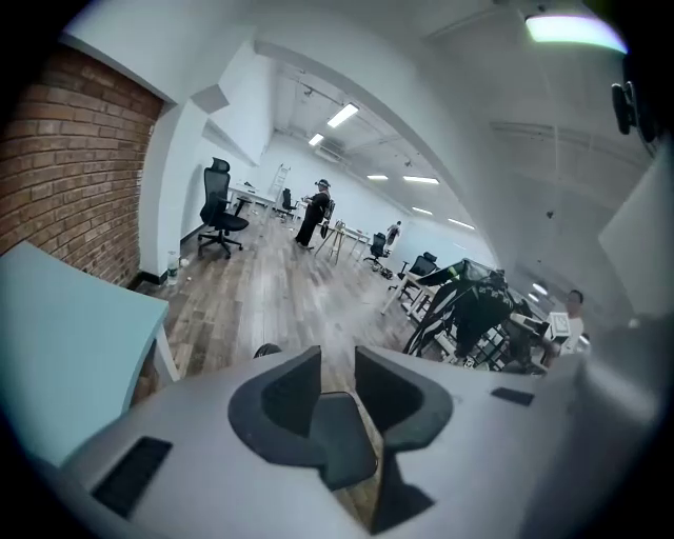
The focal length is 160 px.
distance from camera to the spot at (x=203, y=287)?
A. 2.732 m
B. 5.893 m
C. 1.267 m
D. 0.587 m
C
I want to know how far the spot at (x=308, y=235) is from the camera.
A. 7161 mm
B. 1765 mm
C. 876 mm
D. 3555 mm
D
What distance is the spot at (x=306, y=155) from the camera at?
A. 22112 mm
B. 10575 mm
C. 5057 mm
C
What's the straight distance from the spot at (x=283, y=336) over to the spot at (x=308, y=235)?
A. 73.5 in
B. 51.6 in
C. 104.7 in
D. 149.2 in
C
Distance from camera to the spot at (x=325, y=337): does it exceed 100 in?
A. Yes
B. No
B
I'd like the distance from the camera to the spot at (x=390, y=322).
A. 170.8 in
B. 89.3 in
B
